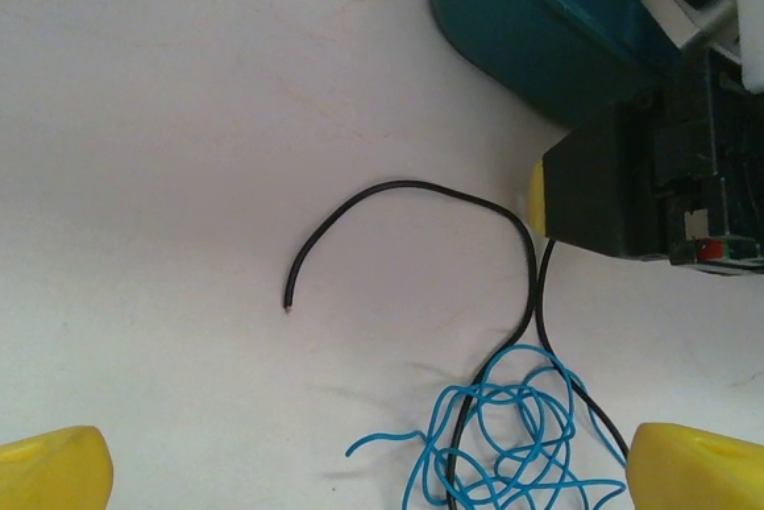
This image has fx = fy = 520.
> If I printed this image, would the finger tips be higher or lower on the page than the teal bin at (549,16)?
Lower
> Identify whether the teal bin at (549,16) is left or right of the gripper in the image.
right
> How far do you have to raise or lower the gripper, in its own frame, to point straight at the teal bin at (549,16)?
0.070 m up
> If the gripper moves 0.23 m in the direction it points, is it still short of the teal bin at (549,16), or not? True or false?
False
